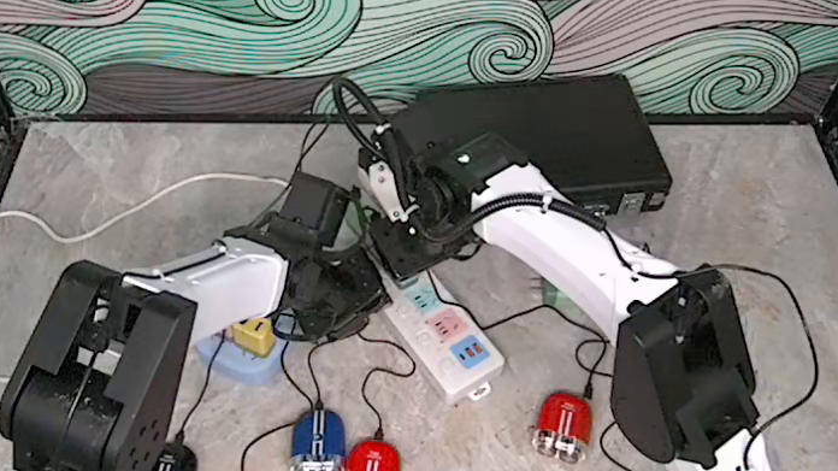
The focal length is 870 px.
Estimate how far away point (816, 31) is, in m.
1.178
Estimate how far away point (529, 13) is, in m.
1.158
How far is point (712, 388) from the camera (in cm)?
63.9
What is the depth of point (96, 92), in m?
1.251
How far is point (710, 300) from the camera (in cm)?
61.9
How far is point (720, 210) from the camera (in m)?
1.138
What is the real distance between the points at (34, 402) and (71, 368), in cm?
3.4
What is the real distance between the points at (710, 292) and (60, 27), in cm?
90.7
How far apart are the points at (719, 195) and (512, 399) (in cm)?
42.2
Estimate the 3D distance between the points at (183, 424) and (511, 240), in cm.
43.0
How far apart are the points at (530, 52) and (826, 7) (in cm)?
38.5
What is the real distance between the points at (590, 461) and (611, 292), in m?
0.341
